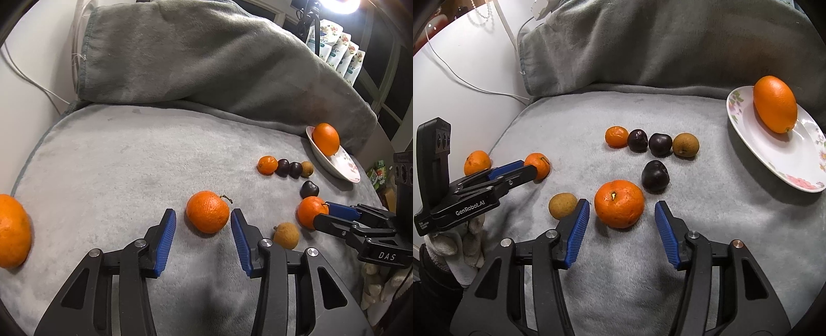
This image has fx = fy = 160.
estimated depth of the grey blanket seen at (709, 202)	0.120m
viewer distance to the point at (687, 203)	0.126m
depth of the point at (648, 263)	0.104m
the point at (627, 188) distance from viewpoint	0.119m
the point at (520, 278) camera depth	0.051m
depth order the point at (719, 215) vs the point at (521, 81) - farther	The point at (521, 81)
